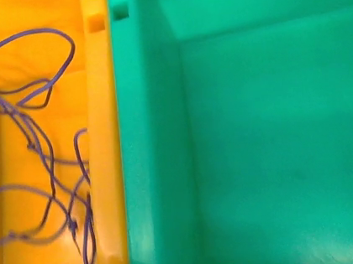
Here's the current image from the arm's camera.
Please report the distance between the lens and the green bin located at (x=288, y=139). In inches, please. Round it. 6 inches
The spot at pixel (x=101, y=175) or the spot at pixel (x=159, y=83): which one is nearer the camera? the spot at pixel (x=101, y=175)
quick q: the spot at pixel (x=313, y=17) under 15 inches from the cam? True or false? true
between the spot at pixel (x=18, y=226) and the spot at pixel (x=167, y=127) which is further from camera the spot at pixel (x=18, y=226)
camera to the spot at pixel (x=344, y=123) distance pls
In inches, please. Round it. 6 inches
